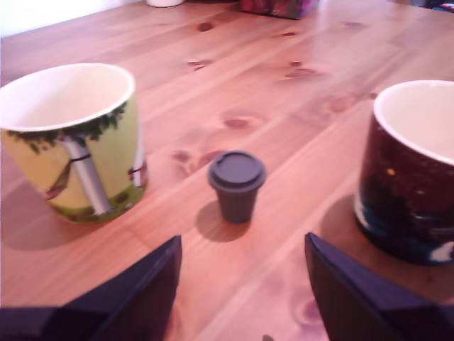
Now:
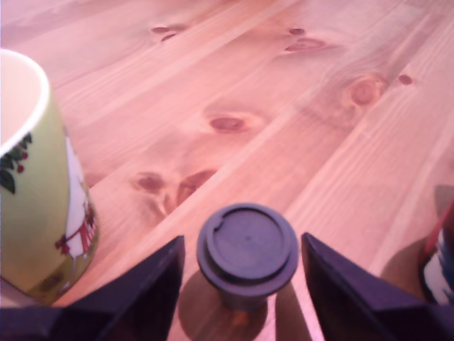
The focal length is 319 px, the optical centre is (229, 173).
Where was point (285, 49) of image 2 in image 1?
[285, 76]
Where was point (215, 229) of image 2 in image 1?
[218, 162]
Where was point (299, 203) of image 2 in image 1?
[280, 169]
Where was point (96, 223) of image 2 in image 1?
[147, 174]
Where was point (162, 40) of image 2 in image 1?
[193, 70]
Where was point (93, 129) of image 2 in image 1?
[144, 125]
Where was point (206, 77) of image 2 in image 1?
[223, 94]
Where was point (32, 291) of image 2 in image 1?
[112, 200]
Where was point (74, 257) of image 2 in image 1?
[135, 186]
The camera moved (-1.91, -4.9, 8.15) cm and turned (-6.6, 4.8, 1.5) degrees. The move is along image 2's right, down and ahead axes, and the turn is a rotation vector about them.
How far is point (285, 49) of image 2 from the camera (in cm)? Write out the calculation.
Match in image 1: (285, 76)
Lens distortion: small
With the camera's turn undone = (285, 76) rotated by (6.6, -4.8, -1.5) degrees = (256, 34)
Disparity in x = 256 - 285 = -29 px
Pixels from centre = 256 - 229 = 27 px
Depth = (focal length · move right - pixels from centre · move ahead) / disparity = (319 · (-1.91) - 27 · 8.15) / (-29) = (-609.29 - 220.05) / (-29) = -829.34 / (-29) = 28.6 cm
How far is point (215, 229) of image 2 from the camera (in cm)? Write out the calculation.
Match in image 1: (218, 162)
Lens distortion: small
With the camera's turn undone = (218, 162) rotated by (6.6, -4.8, -1.5) degrees = (190, 125)
Disparity in y = 125 - 229 = -104 px
Pixels from centre = 125 - 173 = -48 px
Depth = (focal length · move down - pixels from centre · move ahead) / disparity = (319 · (-4.9) - (-48) · 8.15) / (-104) = (-1563.1 - (-391.2)) / (-104) = -1171.9 / (-104) = 11.3 cm
